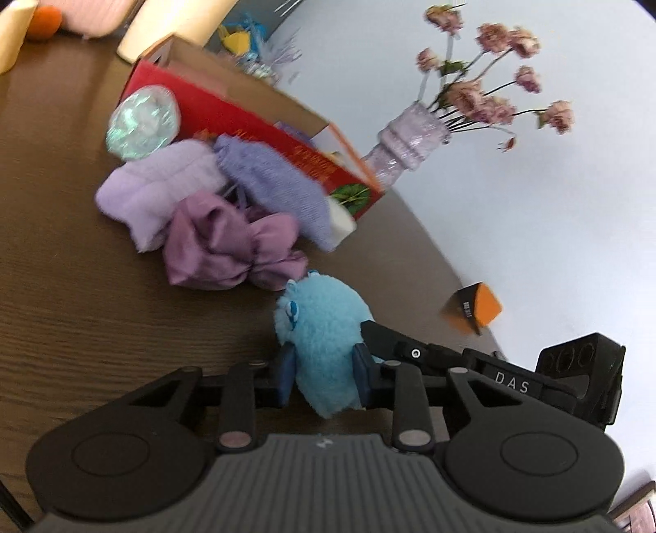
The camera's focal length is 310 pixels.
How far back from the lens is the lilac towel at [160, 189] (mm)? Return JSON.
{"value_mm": 155}

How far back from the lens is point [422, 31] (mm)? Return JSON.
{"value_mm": 1009}

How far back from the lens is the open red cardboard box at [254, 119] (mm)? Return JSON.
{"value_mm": 252}

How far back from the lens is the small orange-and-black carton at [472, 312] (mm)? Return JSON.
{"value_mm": 591}

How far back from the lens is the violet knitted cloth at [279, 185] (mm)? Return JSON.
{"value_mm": 232}

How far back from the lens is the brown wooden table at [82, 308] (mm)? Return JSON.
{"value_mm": 116}

